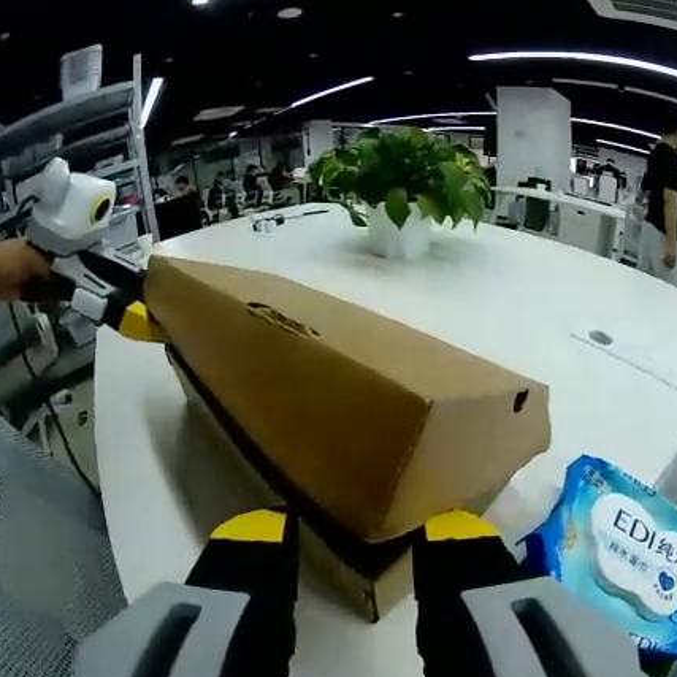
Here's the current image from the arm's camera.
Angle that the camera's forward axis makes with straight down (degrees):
60
